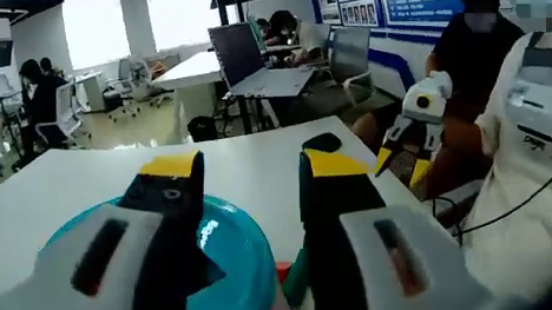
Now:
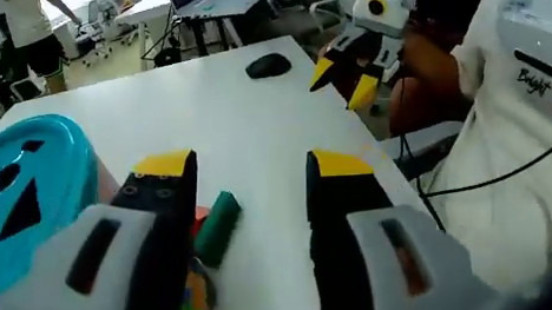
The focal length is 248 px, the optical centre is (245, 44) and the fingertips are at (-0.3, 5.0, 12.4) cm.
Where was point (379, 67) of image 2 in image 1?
[427, 151]
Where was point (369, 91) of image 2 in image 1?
[423, 172]
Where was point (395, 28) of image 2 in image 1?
[437, 117]
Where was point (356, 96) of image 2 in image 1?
[414, 179]
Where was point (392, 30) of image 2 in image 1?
[434, 118]
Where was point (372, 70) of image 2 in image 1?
[422, 154]
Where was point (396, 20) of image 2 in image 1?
[438, 110]
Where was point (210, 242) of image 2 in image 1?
[296, 288]
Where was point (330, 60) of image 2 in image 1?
[388, 150]
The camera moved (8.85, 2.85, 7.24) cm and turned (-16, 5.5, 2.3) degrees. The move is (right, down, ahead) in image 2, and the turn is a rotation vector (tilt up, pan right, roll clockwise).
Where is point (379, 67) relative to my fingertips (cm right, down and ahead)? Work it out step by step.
Same point in image 1: (427, 151)
Lens distortion: too large to triangulate
Depth by eye: about 27.0 cm
Right of the camera: about 16.2 cm
Down from the camera: about 2.9 cm
From the fingertips = (right, down, depth) - fingertips = (16.2, 2.9, 27.0) - (-0.3, 5.0, 12.4) = (16.5, -2.1, 14.6) cm
Between the fingers? no
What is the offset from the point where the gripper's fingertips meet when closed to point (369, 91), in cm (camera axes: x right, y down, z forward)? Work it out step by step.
Same point in image 1: (423, 172)
Lens distortion: too large to triangulate
Depth by eye: about 25.4 cm
Right of the camera: about 14.1 cm
Down from the camera: about 5.4 cm
From the fingertips = (right, down, depth) - fingertips = (14.1, 5.4, 25.4) - (-0.3, 5.0, 12.4) = (14.4, 0.4, 13.0) cm
Between the fingers? no
